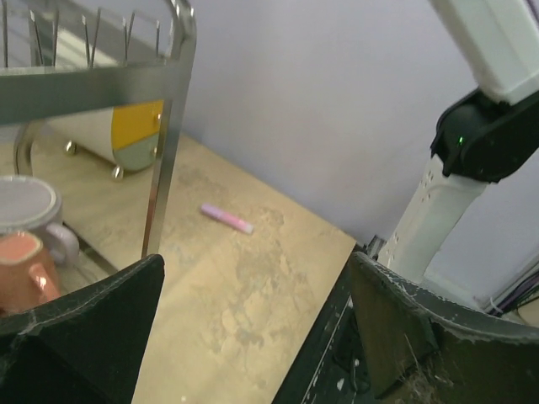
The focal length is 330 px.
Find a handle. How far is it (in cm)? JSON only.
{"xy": [68, 241], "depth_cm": 39.7}
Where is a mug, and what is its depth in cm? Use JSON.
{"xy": [30, 205], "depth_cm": 39.6}
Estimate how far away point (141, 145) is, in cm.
66.6
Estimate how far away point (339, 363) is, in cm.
52.1
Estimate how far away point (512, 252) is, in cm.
69.6
